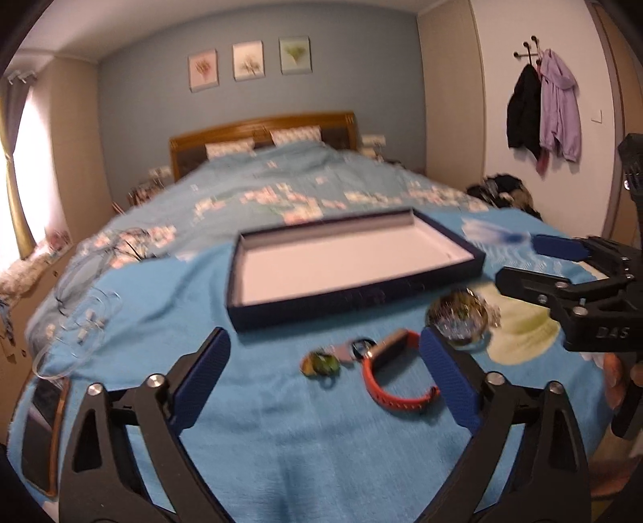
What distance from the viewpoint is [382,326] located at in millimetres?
221

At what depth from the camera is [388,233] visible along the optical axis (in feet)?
1.306

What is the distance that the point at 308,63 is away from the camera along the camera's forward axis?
1822 millimetres

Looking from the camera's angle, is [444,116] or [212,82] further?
[444,116]

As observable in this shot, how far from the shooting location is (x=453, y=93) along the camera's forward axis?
169.6 centimetres

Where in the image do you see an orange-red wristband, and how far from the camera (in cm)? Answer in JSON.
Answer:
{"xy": [396, 386], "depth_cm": 16.3}

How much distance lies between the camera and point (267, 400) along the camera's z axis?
157mm

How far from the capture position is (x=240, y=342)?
8.31 inches

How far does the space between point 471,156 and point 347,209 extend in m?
1.798

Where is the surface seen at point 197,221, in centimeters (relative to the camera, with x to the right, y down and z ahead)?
(-39.6, -11.7, 69.5)

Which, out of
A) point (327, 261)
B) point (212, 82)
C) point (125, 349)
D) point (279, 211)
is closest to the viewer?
point (125, 349)

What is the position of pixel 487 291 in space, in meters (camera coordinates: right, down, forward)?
(0.193, 0.038, 0.245)

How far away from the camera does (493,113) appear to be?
1367 mm

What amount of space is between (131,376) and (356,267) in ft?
0.947

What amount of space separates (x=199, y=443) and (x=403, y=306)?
8.72 inches

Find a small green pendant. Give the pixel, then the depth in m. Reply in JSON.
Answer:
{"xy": [319, 364], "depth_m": 0.178}

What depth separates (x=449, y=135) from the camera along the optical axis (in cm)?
199.1

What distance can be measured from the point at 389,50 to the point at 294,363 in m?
2.884

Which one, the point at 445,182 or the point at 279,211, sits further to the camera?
the point at 445,182
